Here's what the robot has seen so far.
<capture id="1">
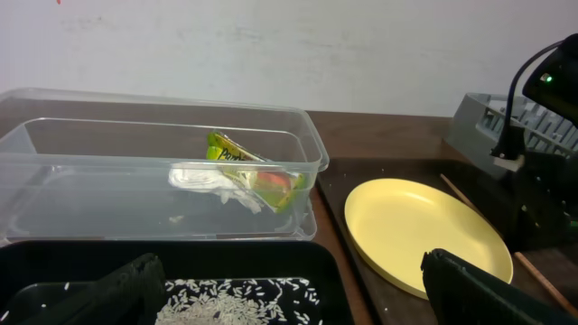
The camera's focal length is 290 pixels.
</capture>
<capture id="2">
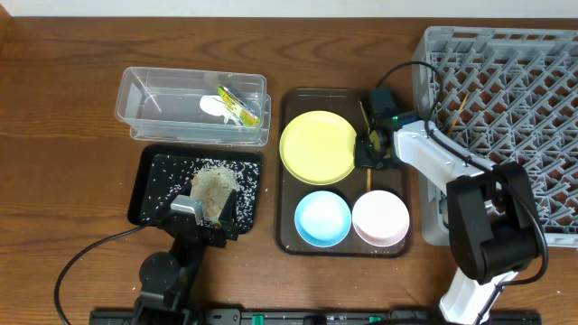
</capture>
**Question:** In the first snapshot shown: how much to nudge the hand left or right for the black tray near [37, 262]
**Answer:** left by 202 mm

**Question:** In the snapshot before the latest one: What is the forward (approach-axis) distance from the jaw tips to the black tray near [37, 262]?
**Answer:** 102 mm

